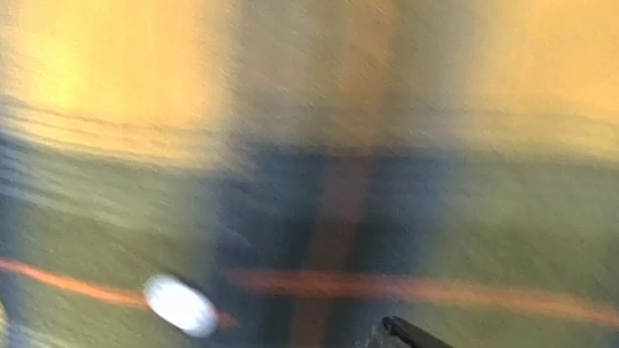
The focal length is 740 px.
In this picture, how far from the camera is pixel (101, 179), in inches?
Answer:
7.2 inches
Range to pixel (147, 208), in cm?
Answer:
18.4 centimetres
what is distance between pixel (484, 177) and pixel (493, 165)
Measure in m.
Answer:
0.004 metres
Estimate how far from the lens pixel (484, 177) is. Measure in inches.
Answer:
7.8 inches
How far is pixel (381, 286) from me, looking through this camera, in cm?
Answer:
19.9 centimetres
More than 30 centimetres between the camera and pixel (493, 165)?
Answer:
No
